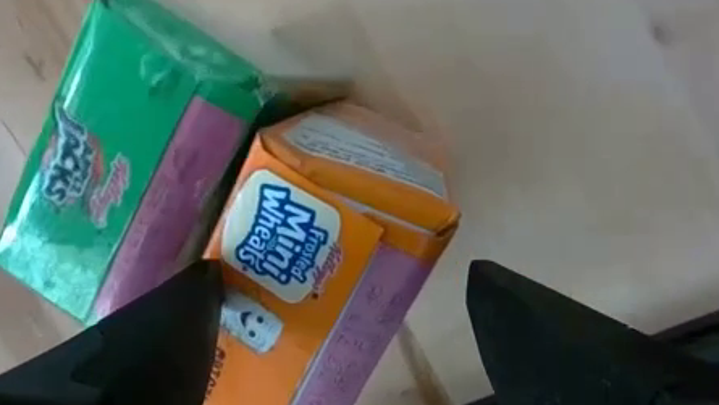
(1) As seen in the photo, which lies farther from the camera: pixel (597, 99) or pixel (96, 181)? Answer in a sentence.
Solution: Of pixel (597, 99) and pixel (96, 181), the more distant from the viewpoint is pixel (597, 99).
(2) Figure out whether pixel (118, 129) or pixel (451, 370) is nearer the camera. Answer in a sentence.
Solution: Of the two, pixel (451, 370) and pixel (118, 129), the one nearest the camera is pixel (118, 129).
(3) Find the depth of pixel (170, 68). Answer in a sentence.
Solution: Pixel (170, 68) appears at a camera distance of 10.6 cm.
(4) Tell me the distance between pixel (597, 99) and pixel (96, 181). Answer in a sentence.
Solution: As the crow flies, pixel (597, 99) to pixel (96, 181) is 17.9 cm.
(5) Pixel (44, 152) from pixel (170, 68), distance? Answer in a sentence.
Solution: Going straight from pixel (44, 152) to pixel (170, 68) covers 3.6 cm.
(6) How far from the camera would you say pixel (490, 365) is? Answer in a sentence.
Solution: The z-distance from the camera to pixel (490, 365) is 10.0 cm.
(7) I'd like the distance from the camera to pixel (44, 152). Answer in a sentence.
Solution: The distance from the camera to pixel (44, 152) is 11.2 cm.
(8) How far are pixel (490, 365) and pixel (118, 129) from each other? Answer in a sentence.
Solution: Pixel (490, 365) and pixel (118, 129) sit about 9.0 cm from each other.
